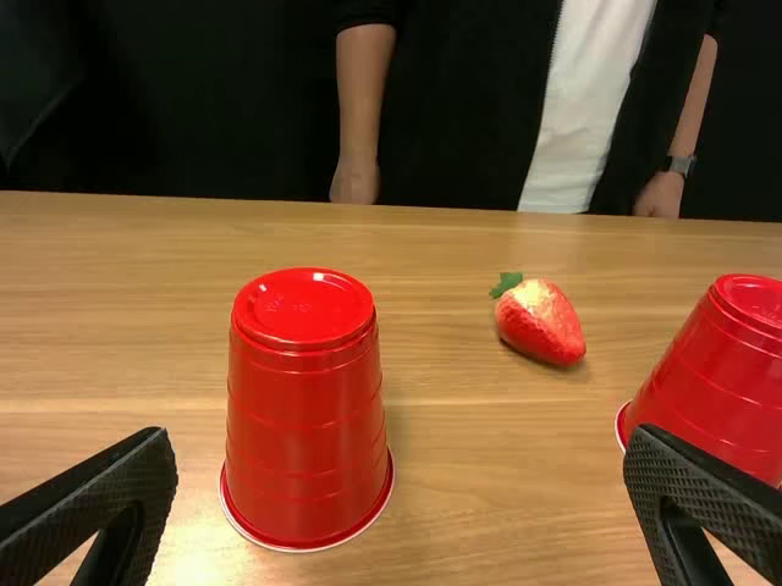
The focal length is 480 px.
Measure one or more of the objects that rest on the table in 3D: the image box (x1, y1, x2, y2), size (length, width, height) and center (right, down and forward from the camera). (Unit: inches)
1. red plastic cup: [220, 269, 393, 552], [3.0, 2.9, 4.4], [-1.5, 2.4, 9.0] in

